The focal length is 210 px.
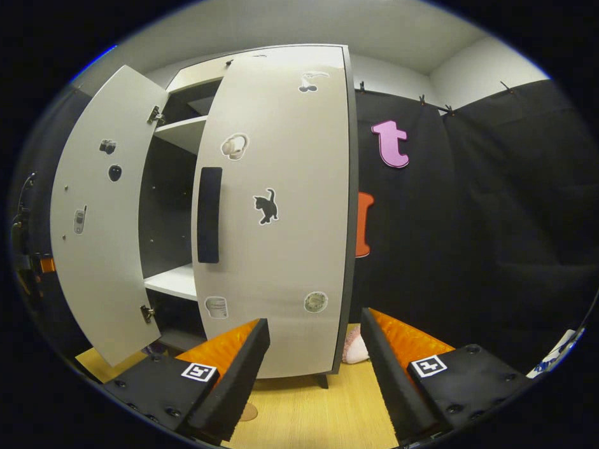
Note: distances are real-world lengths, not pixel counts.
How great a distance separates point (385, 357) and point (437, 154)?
3.855 feet

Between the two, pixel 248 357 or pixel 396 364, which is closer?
pixel 396 364

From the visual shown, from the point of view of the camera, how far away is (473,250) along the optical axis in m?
0.733

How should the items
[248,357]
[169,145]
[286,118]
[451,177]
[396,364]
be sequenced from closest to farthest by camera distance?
1. [396,364]
2. [248,357]
3. [286,118]
4. [169,145]
5. [451,177]

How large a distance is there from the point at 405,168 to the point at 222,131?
2.872 ft

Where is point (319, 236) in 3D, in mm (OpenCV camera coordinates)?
(36, 26, 372)

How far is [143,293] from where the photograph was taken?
39.3 centimetres

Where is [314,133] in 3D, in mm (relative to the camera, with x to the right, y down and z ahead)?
(27, -205, 364)

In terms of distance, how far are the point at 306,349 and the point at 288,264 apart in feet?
0.786

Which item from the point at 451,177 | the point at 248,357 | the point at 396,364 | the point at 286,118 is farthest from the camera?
the point at 451,177

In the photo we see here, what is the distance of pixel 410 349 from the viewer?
77 mm

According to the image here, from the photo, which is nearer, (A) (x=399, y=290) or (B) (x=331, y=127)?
(B) (x=331, y=127)

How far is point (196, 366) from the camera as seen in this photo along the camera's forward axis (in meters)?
0.065

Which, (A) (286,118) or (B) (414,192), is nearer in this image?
(A) (286,118)

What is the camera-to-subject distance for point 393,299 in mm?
896

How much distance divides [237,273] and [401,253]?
2.671ft

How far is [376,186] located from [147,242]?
0.939 m

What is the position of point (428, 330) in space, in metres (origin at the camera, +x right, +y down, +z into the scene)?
(0.756, 0.710, 0.870)

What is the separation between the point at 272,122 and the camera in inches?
14.08

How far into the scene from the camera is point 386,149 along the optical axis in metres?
0.888

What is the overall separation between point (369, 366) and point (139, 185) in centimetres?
100.6

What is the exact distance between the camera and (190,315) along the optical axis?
0.607 metres

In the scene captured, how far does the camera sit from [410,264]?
0.888 metres
